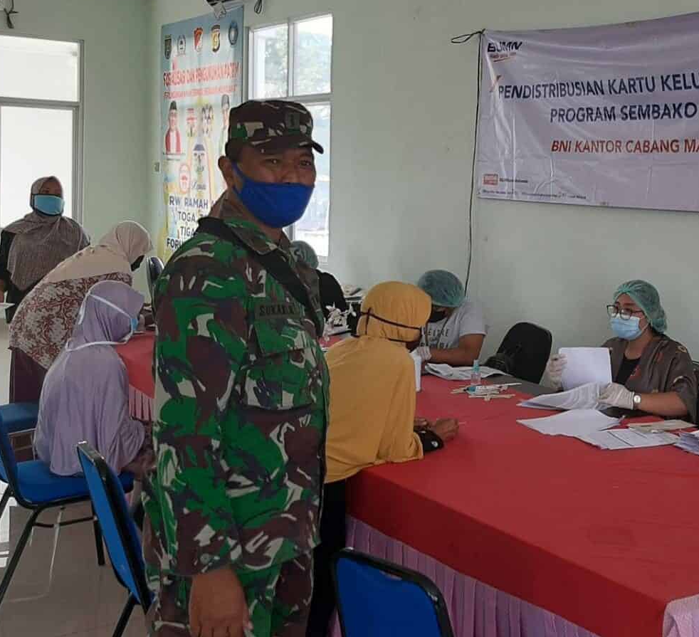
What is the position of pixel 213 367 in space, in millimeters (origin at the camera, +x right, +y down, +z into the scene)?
(-211, 76, 1541)

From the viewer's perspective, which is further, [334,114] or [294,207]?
[334,114]

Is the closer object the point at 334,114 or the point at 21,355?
the point at 21,355

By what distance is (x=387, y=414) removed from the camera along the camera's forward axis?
7.86 ft

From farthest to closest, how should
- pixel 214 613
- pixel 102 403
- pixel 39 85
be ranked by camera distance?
pixel 39 85 > pixel 102 403 > pixel 214 613

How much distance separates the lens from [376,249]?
624cm

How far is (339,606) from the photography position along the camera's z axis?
6.01ft

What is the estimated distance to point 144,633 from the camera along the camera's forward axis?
3.09m

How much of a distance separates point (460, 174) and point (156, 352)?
408cm

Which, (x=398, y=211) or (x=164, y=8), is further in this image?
(x=164, y=8)

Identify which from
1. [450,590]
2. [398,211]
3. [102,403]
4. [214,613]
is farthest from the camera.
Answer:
[398,211]

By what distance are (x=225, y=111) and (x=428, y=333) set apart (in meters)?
4.07

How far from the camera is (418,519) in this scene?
7.29 feet

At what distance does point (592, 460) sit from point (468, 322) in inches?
82.7

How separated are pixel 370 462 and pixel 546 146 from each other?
2.84 m

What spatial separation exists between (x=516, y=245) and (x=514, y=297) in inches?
10.8

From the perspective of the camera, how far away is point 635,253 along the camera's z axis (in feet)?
14.4

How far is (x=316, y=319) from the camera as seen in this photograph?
5.88 feet

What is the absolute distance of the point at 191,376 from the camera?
1.54 metres

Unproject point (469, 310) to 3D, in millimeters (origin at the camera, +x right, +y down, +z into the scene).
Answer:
(564, -37, 4633)

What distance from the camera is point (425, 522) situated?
2.20m

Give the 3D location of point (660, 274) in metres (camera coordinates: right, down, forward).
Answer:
(1.35, -0.19, 4.27)

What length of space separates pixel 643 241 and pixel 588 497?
238cm
